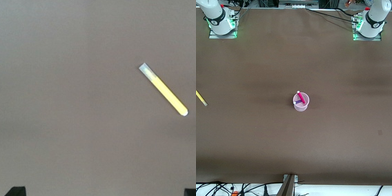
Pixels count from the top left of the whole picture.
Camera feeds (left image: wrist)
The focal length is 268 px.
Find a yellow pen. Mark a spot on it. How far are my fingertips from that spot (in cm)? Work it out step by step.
Where the fingertips would meet: pixel (107, 194), depth ≈ 16.4 cm
Yellow pen: pixel (165, 92), depth ≈ 51.6 cm
Ahead = object depth - fingertip depth = 51.6 - 16.4 = 35.2 cm
Right of the fingertips ≈ 8.8 cm
Down from the fingertips ≈ -6.9 cm
Straight-line distance = √(ahead² + right² + down²) = √(35.2² + 8.8² + (-6.9)²) = 36.9 cm
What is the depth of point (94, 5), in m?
0.484
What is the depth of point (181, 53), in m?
0.500
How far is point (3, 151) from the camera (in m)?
0.571
